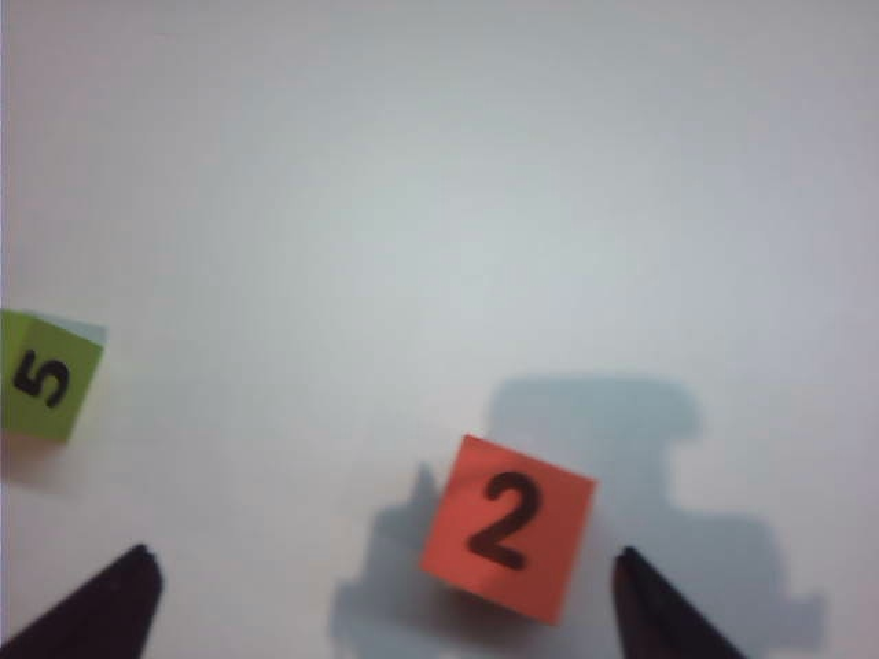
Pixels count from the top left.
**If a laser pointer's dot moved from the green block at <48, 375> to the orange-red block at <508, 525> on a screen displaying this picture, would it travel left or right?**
right

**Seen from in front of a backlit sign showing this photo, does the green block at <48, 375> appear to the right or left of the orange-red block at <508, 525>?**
left

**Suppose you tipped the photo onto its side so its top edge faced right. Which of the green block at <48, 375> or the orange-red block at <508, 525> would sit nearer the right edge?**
the green block

